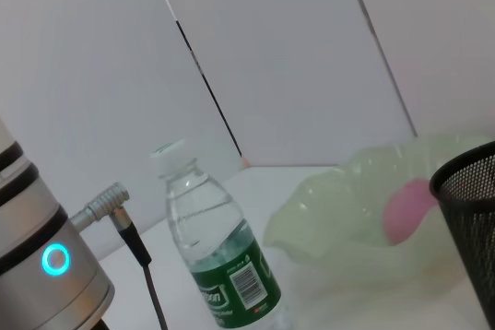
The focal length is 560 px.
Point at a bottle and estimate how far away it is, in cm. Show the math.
Location: (216, 241)
Endpoints: (186, 262), (251, 230)
Size in the image = sqrt((251 - 186)**2 + (262 - 230)**2) = 72 px
Physical size ~ 5.6 cm
Depth = focal length * physical size / size in the image = 560 * 5.6 / 72 = 43.6 cm
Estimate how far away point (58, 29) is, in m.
0.848
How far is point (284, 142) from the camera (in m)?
0.858
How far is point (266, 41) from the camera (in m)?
0.767
